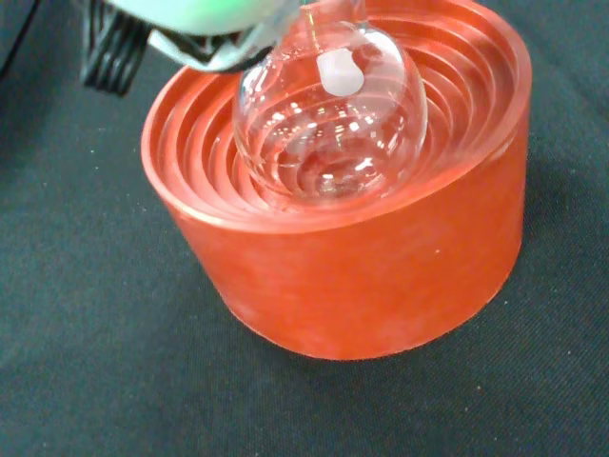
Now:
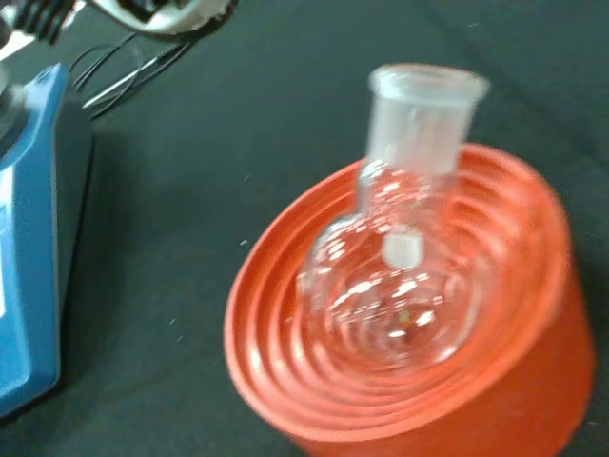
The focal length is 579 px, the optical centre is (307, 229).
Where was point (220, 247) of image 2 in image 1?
hidden
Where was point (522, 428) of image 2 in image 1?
[437, 273]
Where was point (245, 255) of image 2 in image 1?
hidden
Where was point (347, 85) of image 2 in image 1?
out of view
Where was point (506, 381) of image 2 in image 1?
[436, 204]
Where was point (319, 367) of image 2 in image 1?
[243, 189]
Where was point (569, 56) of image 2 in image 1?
out of view
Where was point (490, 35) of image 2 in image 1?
out of view
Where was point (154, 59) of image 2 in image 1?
out of view
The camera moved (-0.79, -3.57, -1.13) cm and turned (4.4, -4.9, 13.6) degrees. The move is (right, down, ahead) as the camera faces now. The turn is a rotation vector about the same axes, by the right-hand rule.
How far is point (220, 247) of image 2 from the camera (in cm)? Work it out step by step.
Match in image 1: hidden, so can't triangulate
Estimated depth ≈ 28.3 cm
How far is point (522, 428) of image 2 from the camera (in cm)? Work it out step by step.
Match in image 1: (437, 273)
Lens distortion: small
With the camera's turn undone = (437, 273) rotated by (-4.4, 4.9, -13.6) degrees = (503, 280)
Parallax in y = 280 − 428 = -148 px
Pixels from centre = 280 − 229 = 51 px
Depth = (focal length × move down − pixels from centre × move ahead) / parallax = (579 × (-3.57) − 51 × (-1.13)) / (-148) = (-2067.03 − (-57.63)) / (-148) = -2009.4 / (-148) = 13.6 cm
